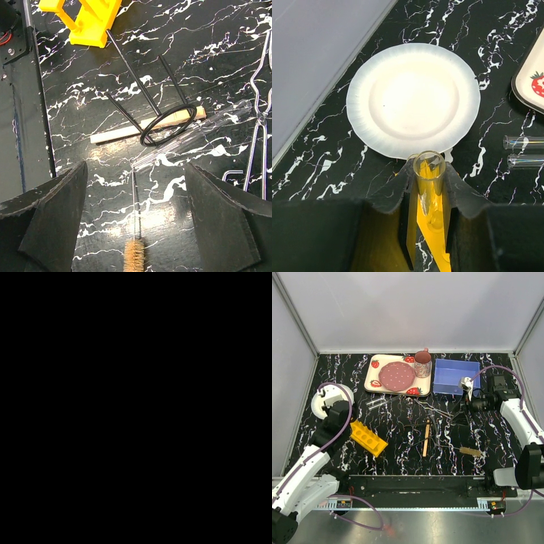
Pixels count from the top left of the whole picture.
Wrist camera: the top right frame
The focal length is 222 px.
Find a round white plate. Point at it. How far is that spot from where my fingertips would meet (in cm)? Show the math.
Where the fingertips would meet: at (432, 166), depth ≈ 14.9 cm
Round white plate: at (411, 99), depth ≈ 37.5 cm
Forward = object depth − fingertip depth = 37.5 − 14.9 = 22.6 cm
Right of the fingertips ≈ -3.7 cm
Down from the fingertips ≈ -8.5 cm
Straight-line distance = √(forward² + right² + down²) = √(22.6² + (-3.7)² + (-8.5)²) = 24.4 cm
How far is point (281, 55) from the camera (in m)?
0.32
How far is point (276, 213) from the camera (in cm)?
3.3
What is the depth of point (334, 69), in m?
0.41
